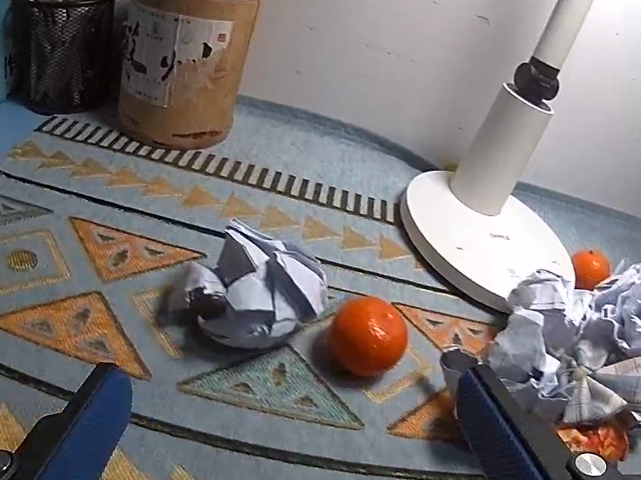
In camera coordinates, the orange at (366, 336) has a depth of 21 centimeters.
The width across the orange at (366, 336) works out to 4 centimeters.
